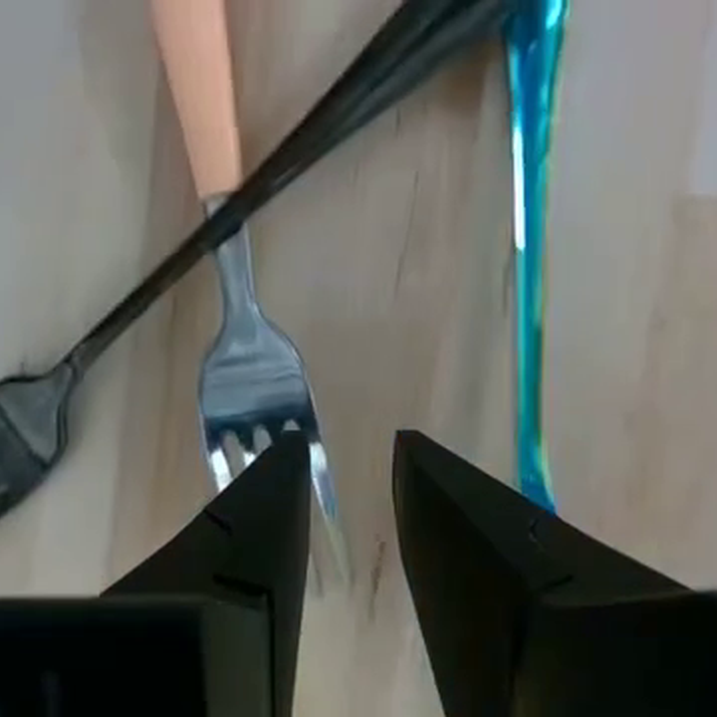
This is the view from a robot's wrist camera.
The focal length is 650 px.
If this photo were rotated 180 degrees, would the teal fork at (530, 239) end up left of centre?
yes
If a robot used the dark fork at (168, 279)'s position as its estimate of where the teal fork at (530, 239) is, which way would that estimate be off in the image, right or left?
left
